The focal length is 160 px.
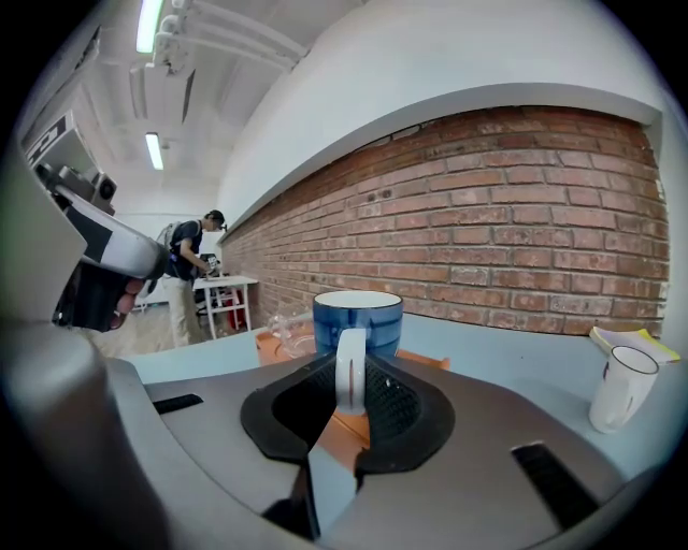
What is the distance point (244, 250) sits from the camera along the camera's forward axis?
183.3 cm

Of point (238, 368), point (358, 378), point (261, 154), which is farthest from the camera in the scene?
point (261, 154)

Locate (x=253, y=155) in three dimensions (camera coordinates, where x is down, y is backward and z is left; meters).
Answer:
(-1.162, -1.237, 0.952)

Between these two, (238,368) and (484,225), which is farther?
(484,225)

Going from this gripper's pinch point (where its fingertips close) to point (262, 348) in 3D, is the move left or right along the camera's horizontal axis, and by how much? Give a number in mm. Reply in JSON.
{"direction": "left", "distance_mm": 118}

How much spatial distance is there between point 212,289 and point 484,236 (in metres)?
1.85

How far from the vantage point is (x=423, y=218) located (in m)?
0.49

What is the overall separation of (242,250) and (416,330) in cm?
224.2

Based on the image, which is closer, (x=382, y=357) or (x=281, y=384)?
(x=281, y=384)

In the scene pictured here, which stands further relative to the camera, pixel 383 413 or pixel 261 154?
pixel 261 154

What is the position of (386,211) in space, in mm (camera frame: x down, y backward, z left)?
(-234, -573, -133)

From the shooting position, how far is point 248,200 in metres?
1.25

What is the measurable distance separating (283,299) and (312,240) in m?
0.55

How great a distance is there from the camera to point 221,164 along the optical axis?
257.4 cm

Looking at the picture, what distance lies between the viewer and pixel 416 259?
51.5cm

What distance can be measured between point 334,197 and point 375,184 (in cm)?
23.2

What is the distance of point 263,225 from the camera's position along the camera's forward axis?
1351mm

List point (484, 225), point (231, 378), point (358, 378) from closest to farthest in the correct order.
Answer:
1. point (231, 378)
2. point (358, 378)
3. point (484, 225)

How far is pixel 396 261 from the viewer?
1.848ft

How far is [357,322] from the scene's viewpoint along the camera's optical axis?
0.11m

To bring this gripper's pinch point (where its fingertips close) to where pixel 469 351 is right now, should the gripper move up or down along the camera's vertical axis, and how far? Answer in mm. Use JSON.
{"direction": "down", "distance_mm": 114}

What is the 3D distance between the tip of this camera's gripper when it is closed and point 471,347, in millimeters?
355

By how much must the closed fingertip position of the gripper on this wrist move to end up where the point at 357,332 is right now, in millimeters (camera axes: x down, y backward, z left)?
(-12, -2, -12)

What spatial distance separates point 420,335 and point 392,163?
0.59m

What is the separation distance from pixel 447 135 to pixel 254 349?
82.7 centimetres

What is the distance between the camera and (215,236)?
3187mm

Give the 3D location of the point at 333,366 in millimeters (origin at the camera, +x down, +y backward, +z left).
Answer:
(57, -91, 10)
